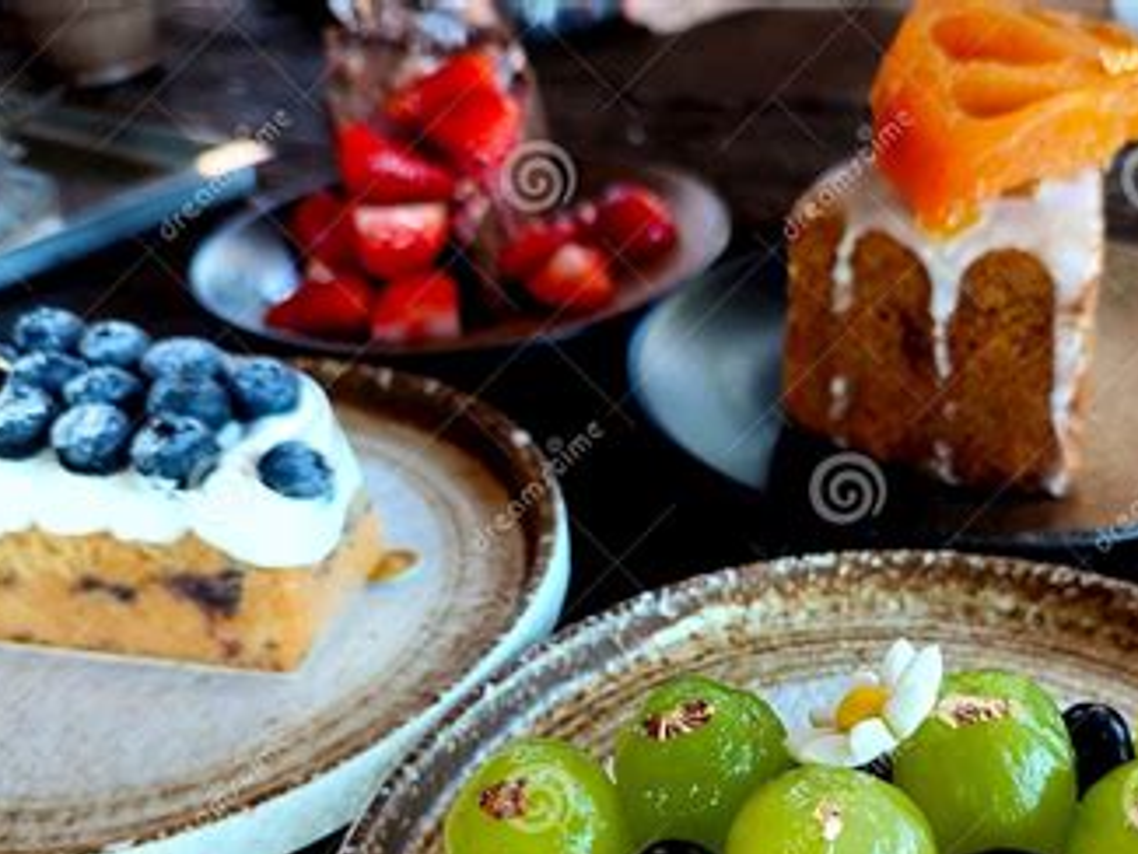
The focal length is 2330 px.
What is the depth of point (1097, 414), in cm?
52.1
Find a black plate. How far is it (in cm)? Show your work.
Pixel: (274, 267)
Endpoints: (197, 295), (723, 246)
Size in pixels = sqrt((723 - 197)**2 + (295 - 246)**2) = 528 px
Actual size ~ 13.5 cm
Distance from the camera = focal length * actual size / size in pixels = 2330 * 13.5 / 528 = 59.6 cm
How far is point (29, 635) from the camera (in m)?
0.463
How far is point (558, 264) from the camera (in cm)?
56.9
